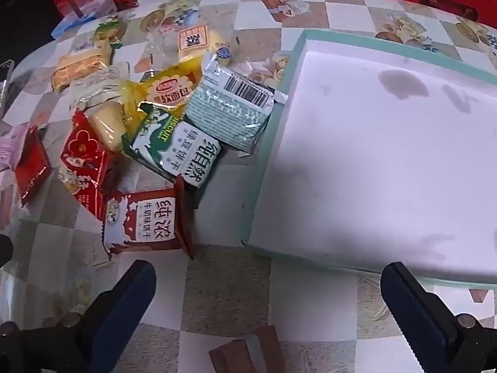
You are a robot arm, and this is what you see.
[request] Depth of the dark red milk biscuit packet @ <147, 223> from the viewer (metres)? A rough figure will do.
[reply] Roughly 0.18 metres.
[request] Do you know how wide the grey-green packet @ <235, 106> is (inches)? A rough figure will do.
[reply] 2 inches
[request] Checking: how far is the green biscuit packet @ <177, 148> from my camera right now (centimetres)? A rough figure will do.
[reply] Maybe 19 centimetres.
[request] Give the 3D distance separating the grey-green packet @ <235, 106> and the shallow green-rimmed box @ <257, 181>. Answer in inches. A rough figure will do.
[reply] Approximately 2 inches.
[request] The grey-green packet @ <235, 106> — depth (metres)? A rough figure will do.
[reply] 0.20 metres.
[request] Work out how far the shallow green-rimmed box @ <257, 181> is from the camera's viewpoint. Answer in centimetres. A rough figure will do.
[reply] About 19 centimetres.
